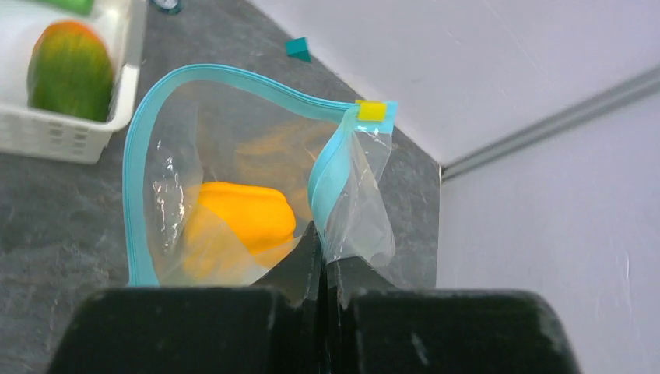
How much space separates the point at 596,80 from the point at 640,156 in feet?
0.462

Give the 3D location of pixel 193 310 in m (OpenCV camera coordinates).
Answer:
(-0.013, 0.012, 0.033)

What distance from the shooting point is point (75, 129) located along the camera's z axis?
240 mm

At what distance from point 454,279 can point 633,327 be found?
24.0 cm

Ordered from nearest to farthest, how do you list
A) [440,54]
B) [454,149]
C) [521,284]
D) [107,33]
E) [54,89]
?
1. [54,89]
2. [107,33]
3. [521,284]
4. [440,54]
5. [454,149]

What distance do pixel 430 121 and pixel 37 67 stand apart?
1.894ft

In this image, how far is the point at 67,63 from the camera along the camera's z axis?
264 mm

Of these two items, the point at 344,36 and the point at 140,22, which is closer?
the point at 140,22

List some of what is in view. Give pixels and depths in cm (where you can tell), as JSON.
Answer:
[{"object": "green-orange fruit", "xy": [70, 70], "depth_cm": 26.4}, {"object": "clear zip-top bag", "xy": [175, 155]}, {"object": "orange-yellow pepper", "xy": [240, 214]}]

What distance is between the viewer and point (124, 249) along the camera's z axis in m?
0.297

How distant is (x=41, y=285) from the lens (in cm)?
25.5

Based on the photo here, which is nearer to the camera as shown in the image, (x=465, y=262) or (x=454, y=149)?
(x=465, y=262)

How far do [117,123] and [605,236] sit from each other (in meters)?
0.563

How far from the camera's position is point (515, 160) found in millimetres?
614

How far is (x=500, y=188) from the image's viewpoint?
60.9 cm

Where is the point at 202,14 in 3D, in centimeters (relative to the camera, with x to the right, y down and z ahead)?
(-16.9, -23.3, 44.8)

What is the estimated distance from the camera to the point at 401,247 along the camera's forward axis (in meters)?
0.530

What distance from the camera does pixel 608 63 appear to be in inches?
19.63
